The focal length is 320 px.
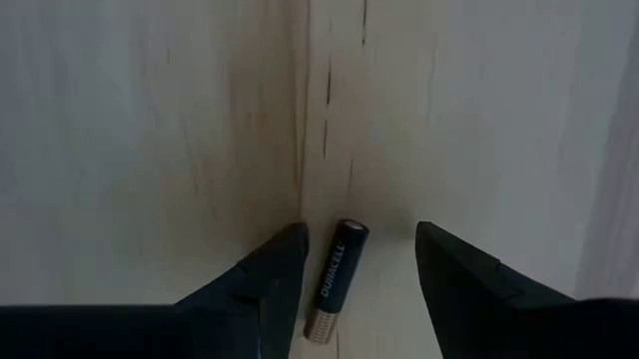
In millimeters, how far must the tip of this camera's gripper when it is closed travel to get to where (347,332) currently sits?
34

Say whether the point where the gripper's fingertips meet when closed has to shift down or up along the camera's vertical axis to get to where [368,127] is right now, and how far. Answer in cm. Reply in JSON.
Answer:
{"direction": "up", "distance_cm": 3.4}

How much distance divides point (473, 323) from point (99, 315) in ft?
0.22

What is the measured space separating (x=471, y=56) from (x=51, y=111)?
11.5cm

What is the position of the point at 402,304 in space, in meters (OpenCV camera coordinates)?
(0.028, 0.043, 0.111)

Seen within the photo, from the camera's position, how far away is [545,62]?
9.6 cm

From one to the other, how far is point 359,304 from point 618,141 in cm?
10.2

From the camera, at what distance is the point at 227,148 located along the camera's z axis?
0.297 feet

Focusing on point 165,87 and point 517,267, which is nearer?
point 165,87

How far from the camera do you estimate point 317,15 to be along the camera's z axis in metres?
0.09

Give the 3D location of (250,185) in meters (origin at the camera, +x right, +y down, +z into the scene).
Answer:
(-0.021, 0.001, 0.094)

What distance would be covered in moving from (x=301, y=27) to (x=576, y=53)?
83mm

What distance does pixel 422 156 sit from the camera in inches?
3.89

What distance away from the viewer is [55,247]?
9.1 cm

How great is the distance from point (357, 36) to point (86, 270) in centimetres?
10.3

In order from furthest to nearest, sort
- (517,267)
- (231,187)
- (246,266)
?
1. (517,267)
2. (231,187)
3. (246,266)

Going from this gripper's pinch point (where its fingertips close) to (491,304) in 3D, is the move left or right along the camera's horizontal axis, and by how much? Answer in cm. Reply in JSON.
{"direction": "right", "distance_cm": 2.2}

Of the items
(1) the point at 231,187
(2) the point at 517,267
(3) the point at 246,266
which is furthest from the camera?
(2) the point at 517,267

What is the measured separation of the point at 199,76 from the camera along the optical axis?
3.35 inches

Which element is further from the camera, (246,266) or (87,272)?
(87,272)

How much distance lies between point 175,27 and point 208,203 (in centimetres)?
4.7

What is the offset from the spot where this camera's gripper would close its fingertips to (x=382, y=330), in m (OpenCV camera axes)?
(0.011, 0.034, 0.004)

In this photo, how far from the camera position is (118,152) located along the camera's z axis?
87 millimetres

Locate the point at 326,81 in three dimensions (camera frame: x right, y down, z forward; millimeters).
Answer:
(1, -28, 90)

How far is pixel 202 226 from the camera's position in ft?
0.31

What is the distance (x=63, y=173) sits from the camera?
0.284ft
